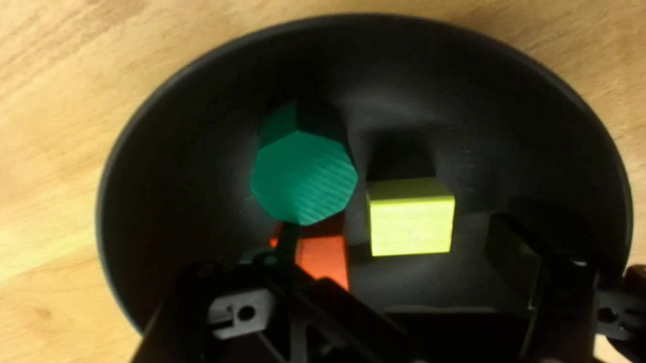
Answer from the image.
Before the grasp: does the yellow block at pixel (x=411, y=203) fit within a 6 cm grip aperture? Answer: yes
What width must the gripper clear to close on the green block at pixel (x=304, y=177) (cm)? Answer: 3 cm
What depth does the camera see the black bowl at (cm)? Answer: 15 cm
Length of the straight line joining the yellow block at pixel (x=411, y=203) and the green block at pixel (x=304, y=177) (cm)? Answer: 5 cm
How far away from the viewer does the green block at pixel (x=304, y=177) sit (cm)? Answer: 12 cm
